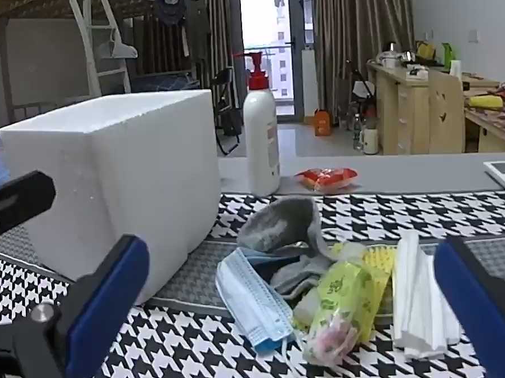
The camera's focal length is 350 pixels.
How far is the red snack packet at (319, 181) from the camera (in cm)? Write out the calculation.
Real size ≈ 7.9 cm
Edges: (299, 181), (353, 181)
Size in the image = 353 − 299 = 54 px
Distance from the camera = focal length × real size / size in the image = 350 × 7.9 / 54 = 51.2 cm
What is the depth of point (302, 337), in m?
0.229
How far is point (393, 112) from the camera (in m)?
2.593
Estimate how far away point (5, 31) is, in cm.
194.4
